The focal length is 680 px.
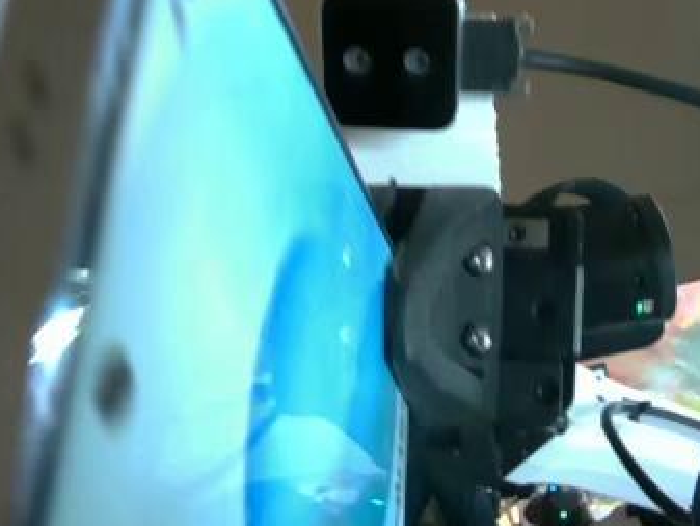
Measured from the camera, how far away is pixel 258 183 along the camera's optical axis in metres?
0.082

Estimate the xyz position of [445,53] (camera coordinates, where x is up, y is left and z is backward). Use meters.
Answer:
(0.061, -0.028, -0.193)

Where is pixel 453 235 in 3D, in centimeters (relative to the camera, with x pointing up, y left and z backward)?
(0.7, -2.6, -16.7)

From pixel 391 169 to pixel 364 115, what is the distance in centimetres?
1.9

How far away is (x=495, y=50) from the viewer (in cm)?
19.6

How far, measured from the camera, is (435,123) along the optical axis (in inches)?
7.89

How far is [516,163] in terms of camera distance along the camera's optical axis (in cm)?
90.7

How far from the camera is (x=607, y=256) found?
0.263 meters

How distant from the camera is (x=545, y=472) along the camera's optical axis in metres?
0.341

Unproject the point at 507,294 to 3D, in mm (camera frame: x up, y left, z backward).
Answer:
(-9, -48, -201)

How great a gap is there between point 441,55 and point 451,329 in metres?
0.081

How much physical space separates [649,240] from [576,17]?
0.658 m

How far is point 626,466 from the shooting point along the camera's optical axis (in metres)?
0.341

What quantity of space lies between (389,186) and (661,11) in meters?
0.774

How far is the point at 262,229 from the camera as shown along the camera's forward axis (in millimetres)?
84

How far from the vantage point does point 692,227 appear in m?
0.921
